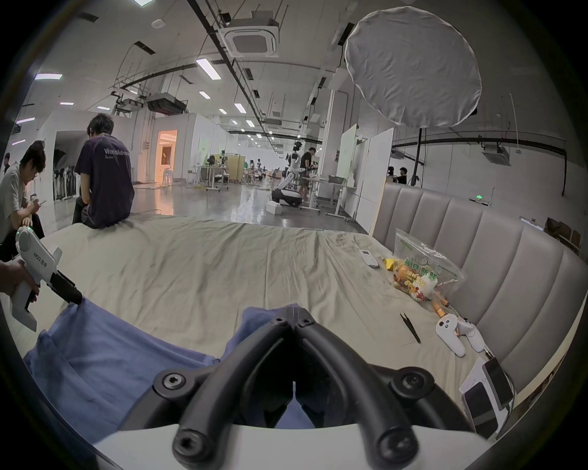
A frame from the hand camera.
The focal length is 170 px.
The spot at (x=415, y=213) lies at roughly 647 mm from the camera.
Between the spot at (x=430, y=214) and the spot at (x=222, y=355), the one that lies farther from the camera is the spot at (x=430, y=214).
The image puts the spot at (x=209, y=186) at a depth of 5271 mm.
